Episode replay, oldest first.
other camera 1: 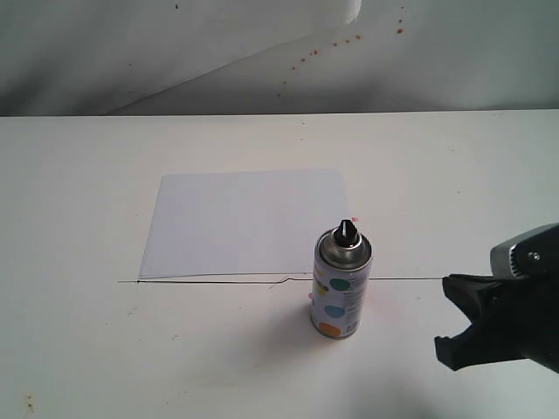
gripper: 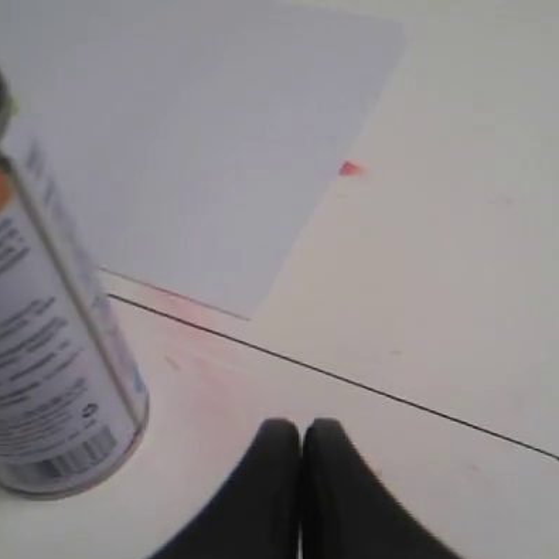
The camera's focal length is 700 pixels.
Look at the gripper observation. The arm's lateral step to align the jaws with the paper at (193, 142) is 46 millimeters to the left.
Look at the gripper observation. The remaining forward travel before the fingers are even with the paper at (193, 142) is 252 millimeters.
